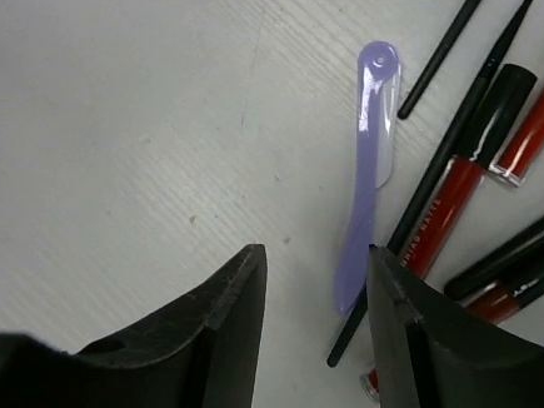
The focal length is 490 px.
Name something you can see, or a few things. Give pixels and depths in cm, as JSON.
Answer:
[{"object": "lilac stick", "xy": [367, 169], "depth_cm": 18.5}, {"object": "thin black pencil", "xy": [472, 4], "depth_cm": 17.3}]

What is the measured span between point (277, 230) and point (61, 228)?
91 millimetres

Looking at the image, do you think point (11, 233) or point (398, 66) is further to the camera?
point (11, 233)

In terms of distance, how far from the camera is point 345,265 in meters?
0.191

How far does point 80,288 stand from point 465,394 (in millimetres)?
194

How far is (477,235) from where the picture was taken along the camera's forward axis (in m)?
0.182

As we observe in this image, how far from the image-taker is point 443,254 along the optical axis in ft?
0.607

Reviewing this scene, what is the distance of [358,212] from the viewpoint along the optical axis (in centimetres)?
18.8

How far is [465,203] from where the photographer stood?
177 mm

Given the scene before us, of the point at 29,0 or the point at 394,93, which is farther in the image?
the point at 29,0

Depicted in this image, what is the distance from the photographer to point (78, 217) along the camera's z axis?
211 mm

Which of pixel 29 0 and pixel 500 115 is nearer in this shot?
pixel 500 115

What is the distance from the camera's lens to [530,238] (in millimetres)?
173

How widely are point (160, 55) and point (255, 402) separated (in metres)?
0.145

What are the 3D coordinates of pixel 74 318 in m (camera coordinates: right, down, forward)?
(-0.082, 0.048, 0.215)

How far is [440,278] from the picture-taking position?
186mm

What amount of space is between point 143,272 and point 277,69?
0.323 ft

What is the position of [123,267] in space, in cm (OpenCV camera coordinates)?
(-6.1, 2.6, 20.9)
